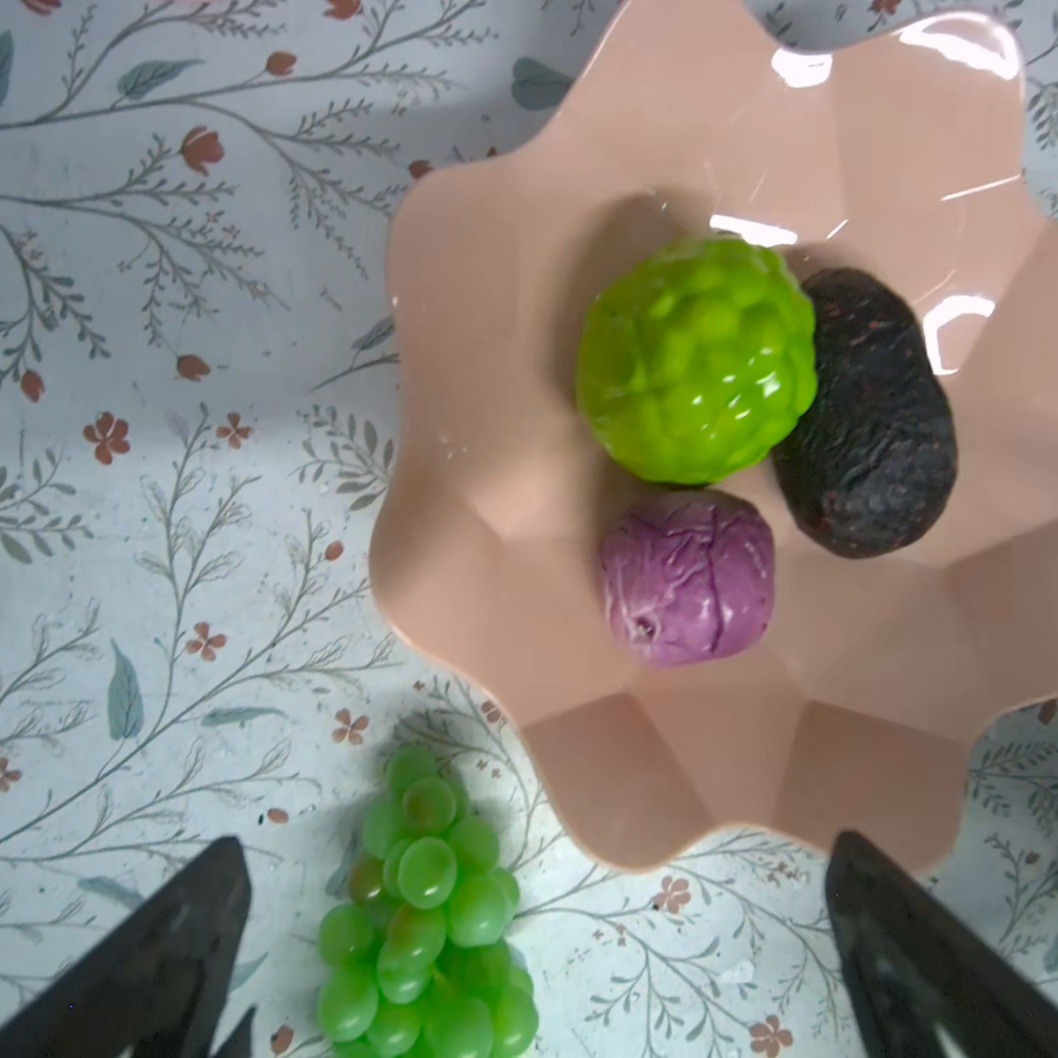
After releasing the avocado, which way in the camera image should the wrist move to get to the bumpy green ball located at <695, 372>, left or right?

left

Looking from the camera, on which side of the avocado would you find the purple ball located at <689, 553>, left or right?

left

If this photo were rotated 180 degrees, would the purple ball located at <689, 553> end up left of centre?

yes

Pulling the peach-pink fruit bowl located at <847, 156> toward the side edge of the photo it's farthest from: left or right?

left

